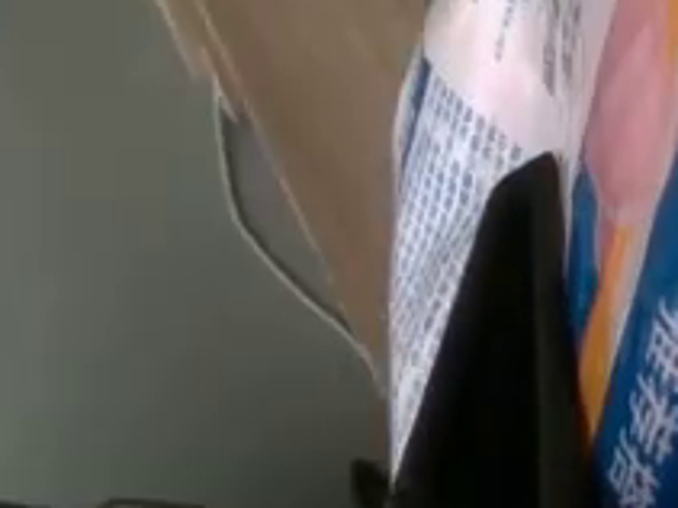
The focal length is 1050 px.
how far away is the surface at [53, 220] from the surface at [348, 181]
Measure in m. 0.997 m
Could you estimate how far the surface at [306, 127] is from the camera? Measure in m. 0.502 m
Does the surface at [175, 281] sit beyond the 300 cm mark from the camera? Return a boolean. false
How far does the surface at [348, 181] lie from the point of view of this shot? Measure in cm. 48.3 cm
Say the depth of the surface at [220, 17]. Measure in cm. 54.0 cm
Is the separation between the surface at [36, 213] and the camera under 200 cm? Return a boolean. true
